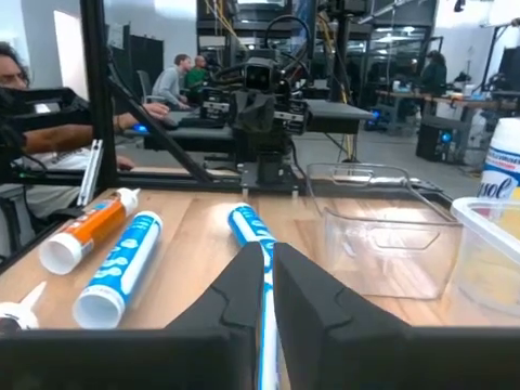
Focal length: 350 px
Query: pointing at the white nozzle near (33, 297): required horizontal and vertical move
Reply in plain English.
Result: Slide 236 mm to the left and 185 mm down.
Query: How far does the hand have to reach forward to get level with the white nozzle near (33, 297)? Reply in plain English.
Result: Close to 227 mm.
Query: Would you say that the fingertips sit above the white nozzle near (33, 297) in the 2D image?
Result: Yes.
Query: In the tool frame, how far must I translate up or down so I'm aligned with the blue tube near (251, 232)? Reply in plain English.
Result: In the gripper's frame, the vertical correction needed to align with the blue tube near (251, 232) is 162 mm down.
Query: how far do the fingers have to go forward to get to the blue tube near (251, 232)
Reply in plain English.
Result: It's 344 mm.
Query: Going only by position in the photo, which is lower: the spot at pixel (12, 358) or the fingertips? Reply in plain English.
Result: In the photo, the spot at pixel (12, 358) appears lower than the fingertips.
